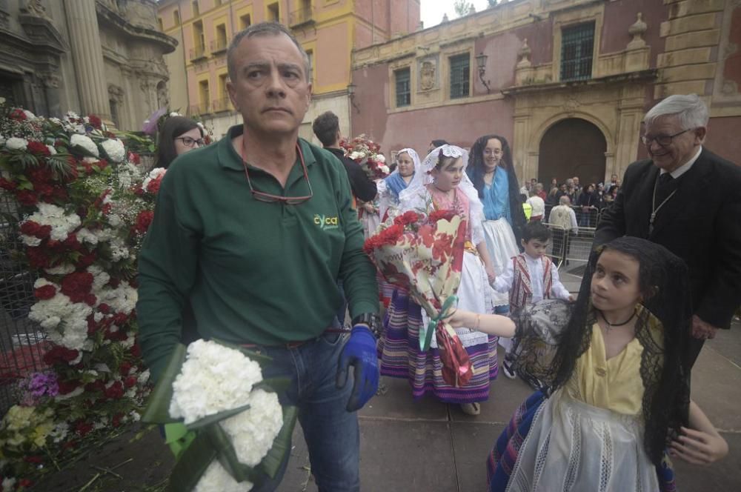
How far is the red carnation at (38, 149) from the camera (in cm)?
218.4
